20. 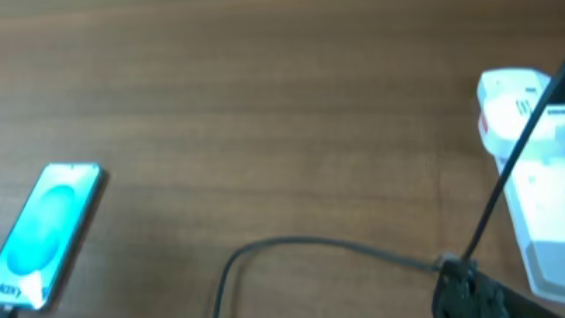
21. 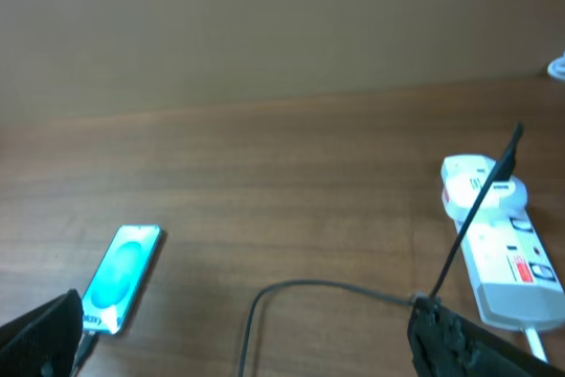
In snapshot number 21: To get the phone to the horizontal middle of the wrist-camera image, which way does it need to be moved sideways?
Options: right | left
right
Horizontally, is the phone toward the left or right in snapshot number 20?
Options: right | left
left
